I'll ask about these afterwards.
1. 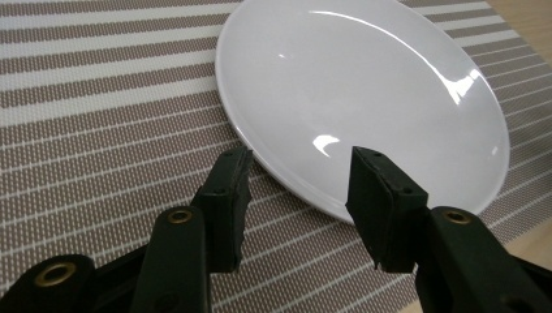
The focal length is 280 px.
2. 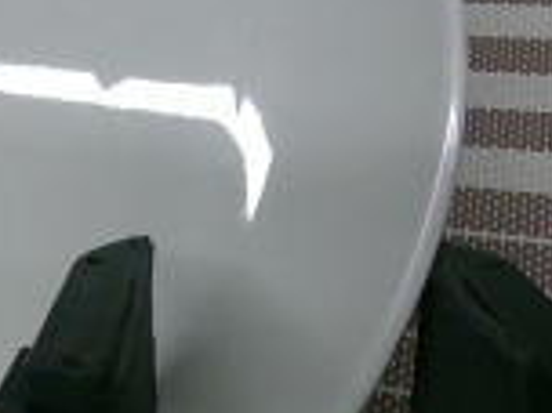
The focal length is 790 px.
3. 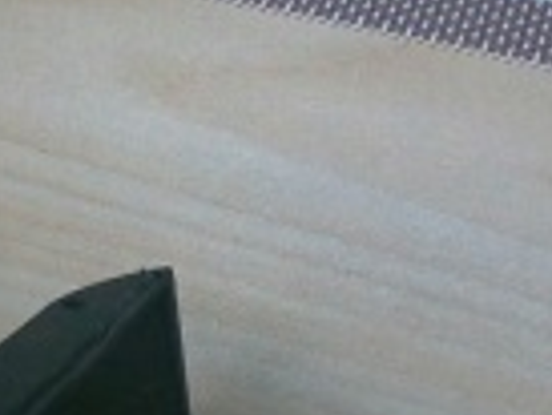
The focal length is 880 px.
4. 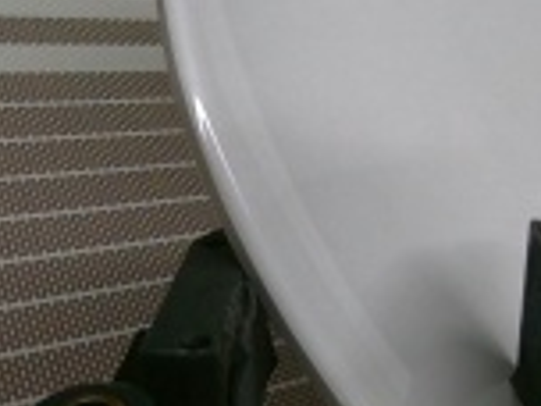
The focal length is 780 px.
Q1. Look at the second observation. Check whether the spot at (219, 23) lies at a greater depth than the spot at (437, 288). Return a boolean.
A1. true

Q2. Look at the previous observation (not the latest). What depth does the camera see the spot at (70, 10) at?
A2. roughly 5.7 in

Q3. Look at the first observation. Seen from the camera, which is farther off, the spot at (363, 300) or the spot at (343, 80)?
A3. the spot at (343, 80)

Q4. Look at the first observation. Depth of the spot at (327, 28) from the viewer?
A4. roughly 8.8 in

